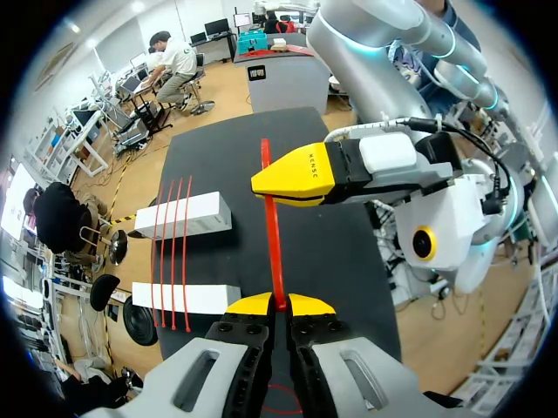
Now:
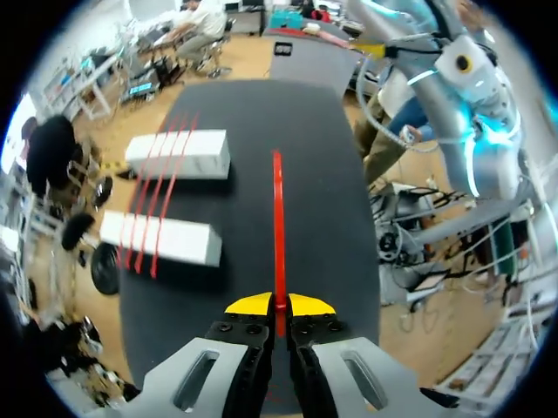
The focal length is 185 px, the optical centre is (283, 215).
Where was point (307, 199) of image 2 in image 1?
[308, 233]
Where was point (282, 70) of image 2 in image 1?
[260, 95]
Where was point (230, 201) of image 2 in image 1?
[241, 250]
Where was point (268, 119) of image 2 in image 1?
[257, 161]
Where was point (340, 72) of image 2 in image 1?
[315, 83]
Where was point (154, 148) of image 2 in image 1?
[159, 217]
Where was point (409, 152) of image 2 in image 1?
hidden
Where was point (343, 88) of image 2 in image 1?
[324, 99]
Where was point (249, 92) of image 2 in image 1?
[233, 135]
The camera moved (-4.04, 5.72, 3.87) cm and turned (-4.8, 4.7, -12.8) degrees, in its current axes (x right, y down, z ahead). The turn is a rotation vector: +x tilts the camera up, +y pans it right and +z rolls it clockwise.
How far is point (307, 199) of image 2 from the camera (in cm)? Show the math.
Same point in image 1: (308, 233)
Lens distortion: small
With the camera's turn undone = (308, 233) rotated by (4.8, -4.7, 12.8) degrees = (290, 221)
Disparity in y = 221 − 199 = 22 px
Pixels from centre = 221 − 215 = 6 px
Depth = (focal length × move down − pixels from centre × move ahead) / disparity = (185 × 5.72 − 6 × 3.87) / 22 = (1058.2 − 23.22) / 22 = 1034.98 / 22 = 47.0 cm
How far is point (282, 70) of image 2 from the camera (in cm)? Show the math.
Same point in image 1: (260, 95)
Lens distortion: too large to triangulate
Depth ≈ 134.9 cm
